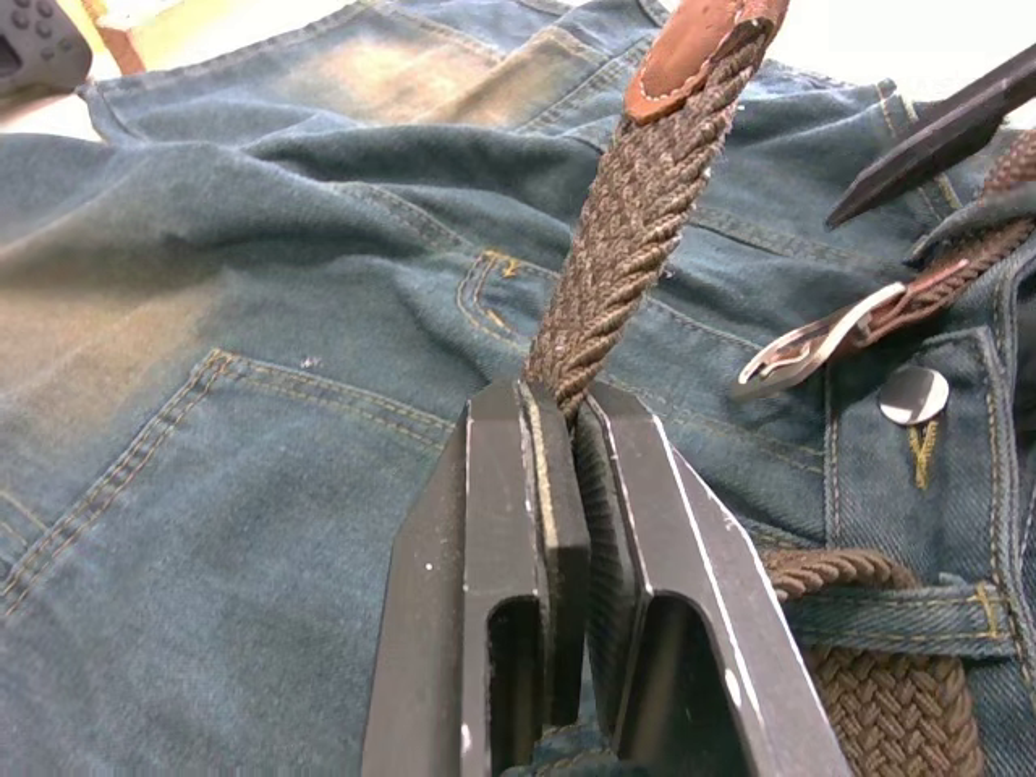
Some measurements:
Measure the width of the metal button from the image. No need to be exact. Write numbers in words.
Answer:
Two centimetres
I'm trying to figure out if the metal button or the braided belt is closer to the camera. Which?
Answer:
The braided belt
